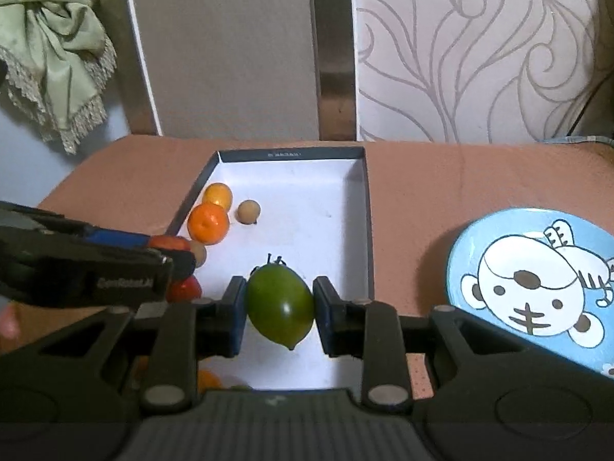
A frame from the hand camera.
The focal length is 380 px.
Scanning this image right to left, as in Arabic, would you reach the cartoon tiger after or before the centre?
Before.

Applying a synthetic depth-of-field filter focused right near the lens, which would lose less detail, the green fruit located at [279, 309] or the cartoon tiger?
The green fruit.

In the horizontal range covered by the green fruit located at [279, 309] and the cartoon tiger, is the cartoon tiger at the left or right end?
Right.

